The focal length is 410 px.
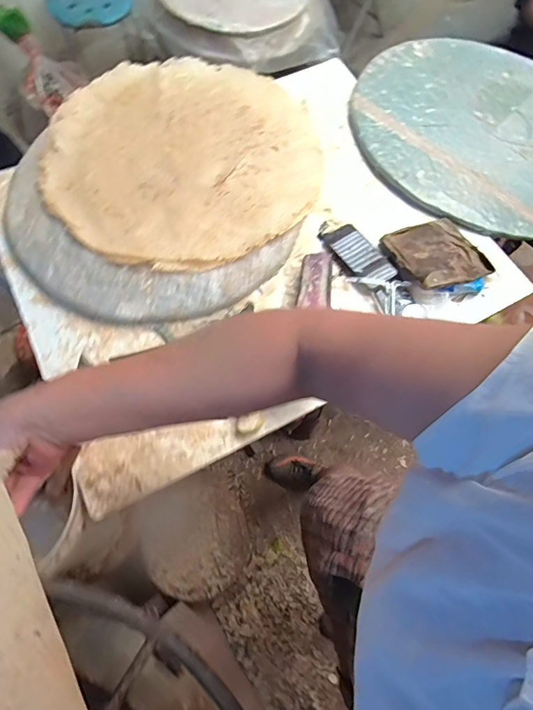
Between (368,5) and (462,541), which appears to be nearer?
(462,541)

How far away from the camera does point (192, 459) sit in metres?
0.71

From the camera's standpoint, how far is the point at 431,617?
0.24m

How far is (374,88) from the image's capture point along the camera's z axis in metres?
1.04

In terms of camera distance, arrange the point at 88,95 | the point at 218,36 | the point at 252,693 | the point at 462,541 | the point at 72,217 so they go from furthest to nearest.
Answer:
the point at 218,36
the point at 252,693
the point at 88,95
the point at 72,217
the point at 462,541

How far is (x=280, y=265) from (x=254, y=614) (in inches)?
39.56

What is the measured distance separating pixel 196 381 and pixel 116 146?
2.712ft

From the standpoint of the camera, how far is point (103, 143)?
92.8 cm

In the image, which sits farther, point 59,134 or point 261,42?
point 261,42

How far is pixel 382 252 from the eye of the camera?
856 mm

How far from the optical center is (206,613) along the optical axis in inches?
46.98

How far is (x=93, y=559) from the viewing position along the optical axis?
0.95 metres

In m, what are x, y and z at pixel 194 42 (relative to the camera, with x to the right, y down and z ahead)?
(-0.268, -1.162, 1.537)

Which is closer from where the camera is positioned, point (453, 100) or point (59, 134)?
point (59, 134)

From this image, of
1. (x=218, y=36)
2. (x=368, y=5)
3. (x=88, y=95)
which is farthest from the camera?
(x=368, y=5)

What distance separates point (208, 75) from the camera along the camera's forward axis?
101.8cm

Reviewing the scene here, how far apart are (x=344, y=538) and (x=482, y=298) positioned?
1.815ft

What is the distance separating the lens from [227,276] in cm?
82.6

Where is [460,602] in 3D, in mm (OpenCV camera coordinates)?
(107, 136, 228)

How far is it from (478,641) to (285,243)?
748mm

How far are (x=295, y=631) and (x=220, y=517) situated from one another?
442 millimetres

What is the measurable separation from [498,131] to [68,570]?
1411 millimetres

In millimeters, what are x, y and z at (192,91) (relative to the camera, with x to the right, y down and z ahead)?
(-178, -636, 1000)
